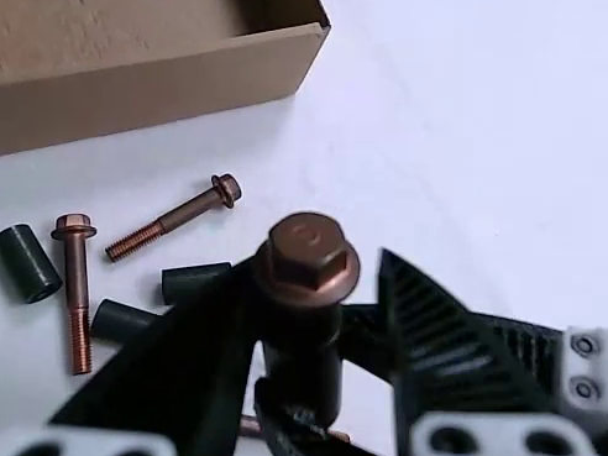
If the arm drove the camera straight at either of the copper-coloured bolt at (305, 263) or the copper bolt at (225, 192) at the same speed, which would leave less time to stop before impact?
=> The copper-coloured bolt
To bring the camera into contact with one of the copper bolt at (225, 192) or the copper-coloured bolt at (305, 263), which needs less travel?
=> The copper-coloured bolt
